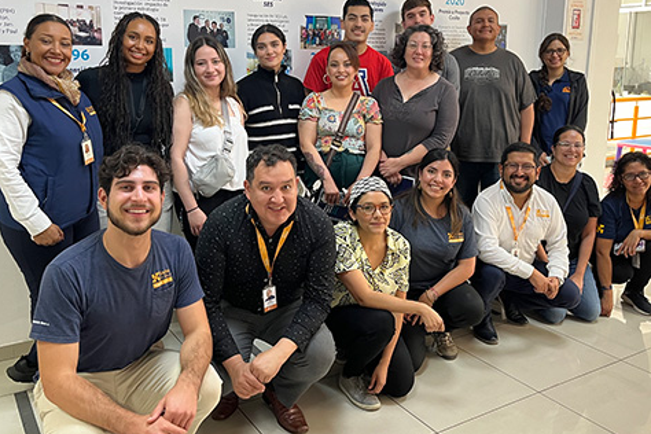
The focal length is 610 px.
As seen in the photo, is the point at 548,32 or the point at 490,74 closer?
the point at 490,74

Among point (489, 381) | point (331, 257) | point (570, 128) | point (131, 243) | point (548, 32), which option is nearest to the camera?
point (131, 243)

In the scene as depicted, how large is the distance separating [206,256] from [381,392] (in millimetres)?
1063

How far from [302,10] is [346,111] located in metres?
0.94

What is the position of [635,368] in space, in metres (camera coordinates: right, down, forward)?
(1.56, 0.76, 3.10)

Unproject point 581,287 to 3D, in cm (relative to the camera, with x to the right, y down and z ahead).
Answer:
(149, 41, 358)

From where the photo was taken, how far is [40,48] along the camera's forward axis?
247cm

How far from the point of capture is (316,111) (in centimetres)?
321

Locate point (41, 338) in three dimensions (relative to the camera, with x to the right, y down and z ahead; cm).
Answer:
(-87, 37, 188)

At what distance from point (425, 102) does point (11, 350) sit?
255cm

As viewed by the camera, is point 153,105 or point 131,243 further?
point 153,105

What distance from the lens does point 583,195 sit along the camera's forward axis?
3636 mm

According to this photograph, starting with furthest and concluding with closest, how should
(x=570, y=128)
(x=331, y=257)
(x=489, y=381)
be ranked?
(x=570, y=128) → (x=489, y=381) → (x=331, y=257)

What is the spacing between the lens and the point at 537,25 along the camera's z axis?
16.1 ft

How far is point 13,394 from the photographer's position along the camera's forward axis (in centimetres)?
284

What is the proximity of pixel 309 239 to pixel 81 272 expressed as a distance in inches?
34.5

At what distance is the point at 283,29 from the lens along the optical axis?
12.2ft

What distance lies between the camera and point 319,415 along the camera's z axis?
2674 mm

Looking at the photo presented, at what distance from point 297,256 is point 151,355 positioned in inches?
26.2

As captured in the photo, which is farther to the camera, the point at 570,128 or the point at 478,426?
the point at 570,128

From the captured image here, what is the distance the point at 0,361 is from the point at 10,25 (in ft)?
5.56

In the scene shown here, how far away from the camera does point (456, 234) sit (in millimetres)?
2987

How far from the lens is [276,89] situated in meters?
3.22
